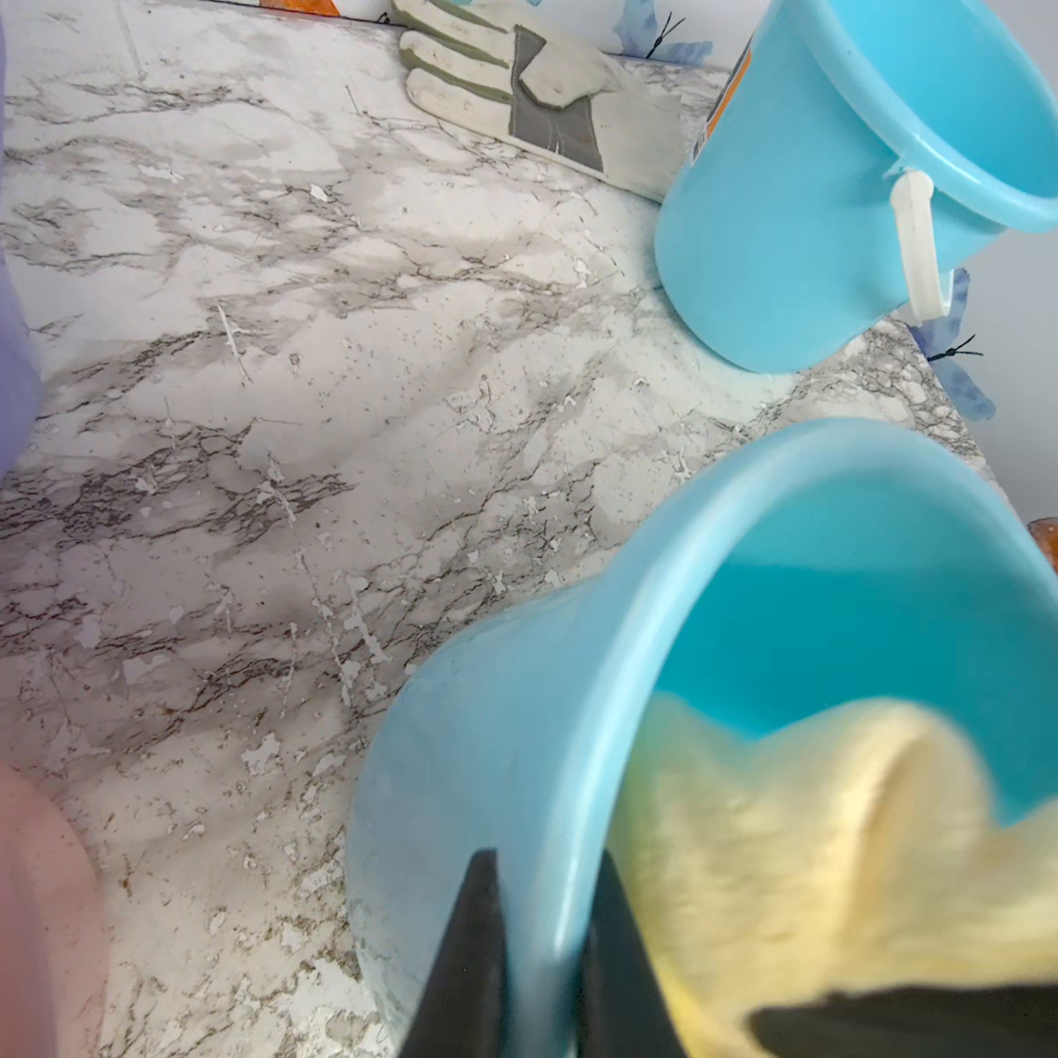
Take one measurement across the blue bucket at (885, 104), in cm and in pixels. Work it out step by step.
Real size ≈ 17.3 cm
Opposite edges: (746, 50), (948, 305)
Size in pixels = sqrt((948 - 746)^2 + (305 - 50)^2) = 325 px
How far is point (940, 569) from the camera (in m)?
0.154
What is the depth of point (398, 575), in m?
0.303
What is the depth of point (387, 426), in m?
0.330
